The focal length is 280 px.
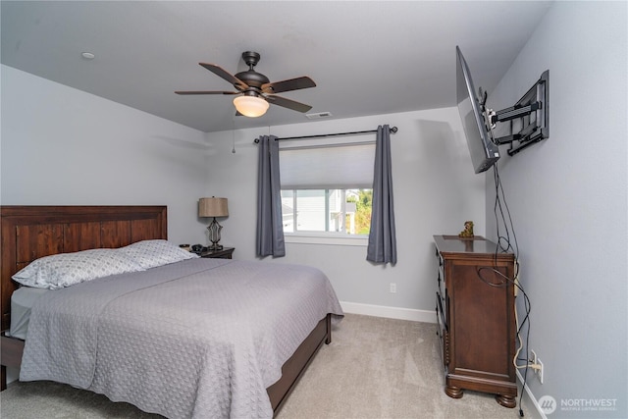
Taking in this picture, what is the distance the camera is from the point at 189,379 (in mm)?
1429

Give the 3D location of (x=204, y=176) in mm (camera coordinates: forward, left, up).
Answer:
(4363, 1696, 517)

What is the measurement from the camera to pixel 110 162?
2988mm

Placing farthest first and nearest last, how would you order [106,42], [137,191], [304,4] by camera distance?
[137,191]
[106,42]
[304,4]

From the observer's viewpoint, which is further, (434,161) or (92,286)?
(434,161)

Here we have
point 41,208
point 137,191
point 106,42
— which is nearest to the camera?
point 106,42

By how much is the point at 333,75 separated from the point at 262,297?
1.88 metres

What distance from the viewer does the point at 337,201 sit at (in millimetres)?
3818

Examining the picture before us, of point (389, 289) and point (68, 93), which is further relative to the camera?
point (389, 289)

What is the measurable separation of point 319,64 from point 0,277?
9.45 feet

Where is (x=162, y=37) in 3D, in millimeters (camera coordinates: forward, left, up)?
(1857, 1001, 1133)

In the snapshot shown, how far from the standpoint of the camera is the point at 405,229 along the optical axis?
341cm

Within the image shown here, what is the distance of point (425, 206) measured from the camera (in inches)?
131

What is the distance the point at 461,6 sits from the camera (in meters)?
1.57

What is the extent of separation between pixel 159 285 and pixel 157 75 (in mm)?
1736

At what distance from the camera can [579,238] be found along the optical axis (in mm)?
1337

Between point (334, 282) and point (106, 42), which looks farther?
point (334, 282)

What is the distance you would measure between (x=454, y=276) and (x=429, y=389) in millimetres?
875

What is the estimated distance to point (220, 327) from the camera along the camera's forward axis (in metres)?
1.46

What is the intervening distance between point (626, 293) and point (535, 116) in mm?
1132

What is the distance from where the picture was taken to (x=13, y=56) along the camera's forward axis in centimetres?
208

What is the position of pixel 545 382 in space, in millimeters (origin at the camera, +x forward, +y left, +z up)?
(1646, -1352, -1010)

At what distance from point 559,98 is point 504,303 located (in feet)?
4.25
